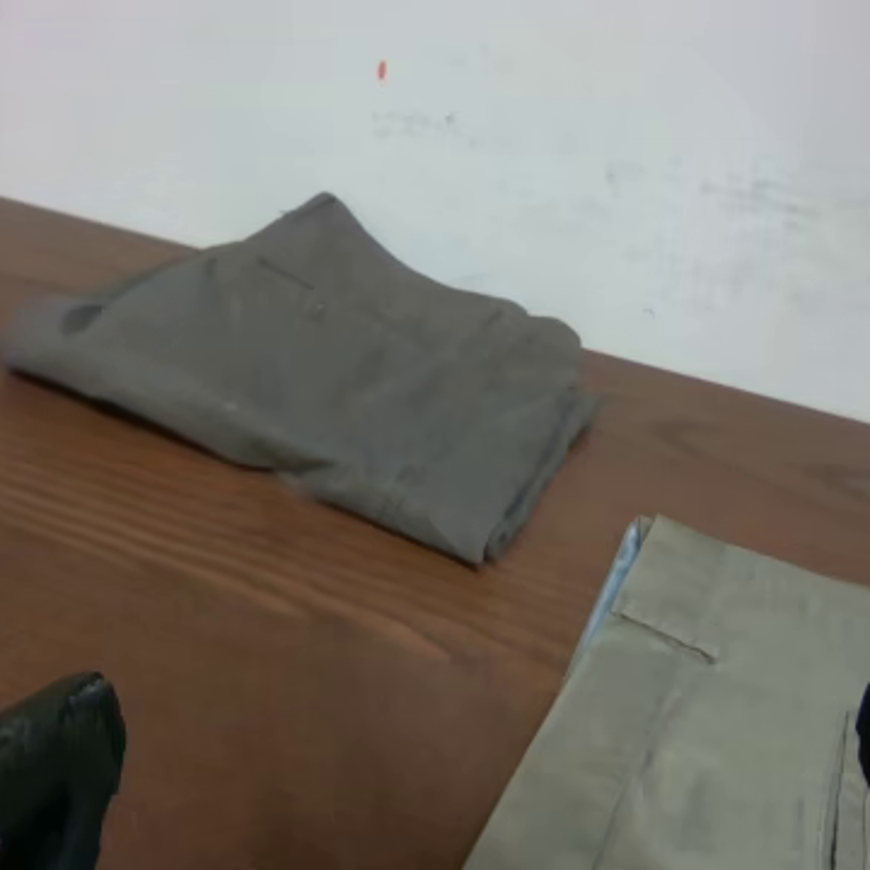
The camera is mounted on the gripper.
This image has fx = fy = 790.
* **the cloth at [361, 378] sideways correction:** 2.9 inches left
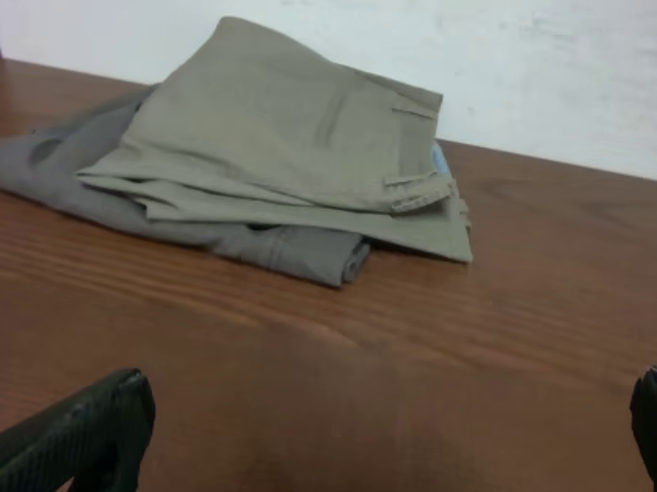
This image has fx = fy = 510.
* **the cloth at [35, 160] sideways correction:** 10.9 inches left
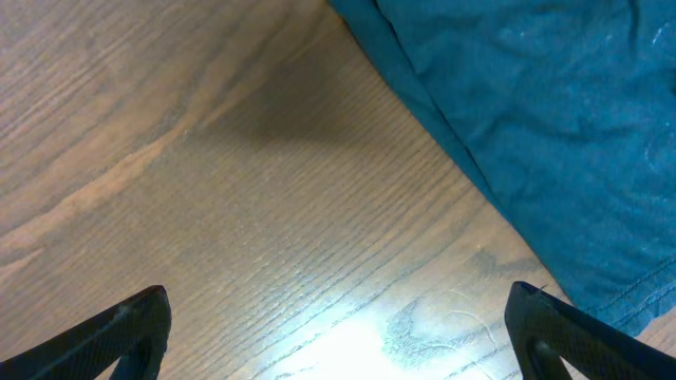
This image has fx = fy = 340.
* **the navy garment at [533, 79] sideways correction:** 5.2 inches right
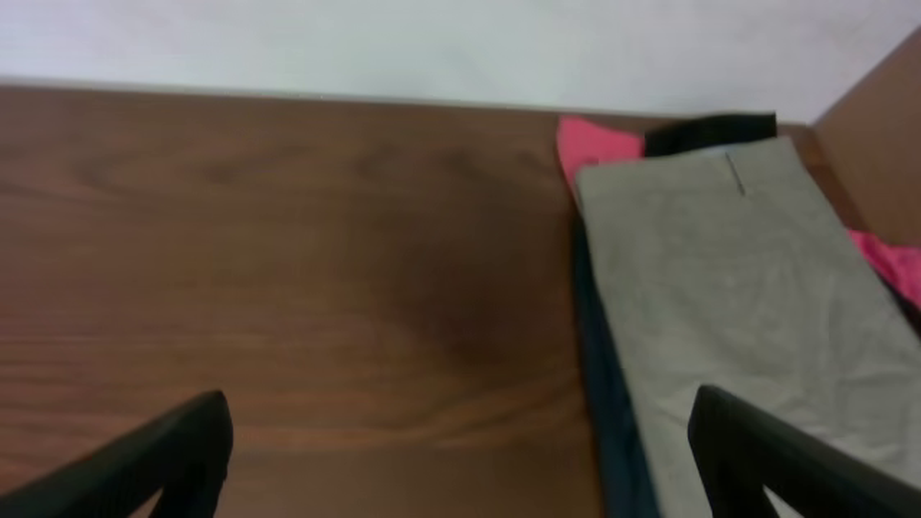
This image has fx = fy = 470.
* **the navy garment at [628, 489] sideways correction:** 4.8 inches right
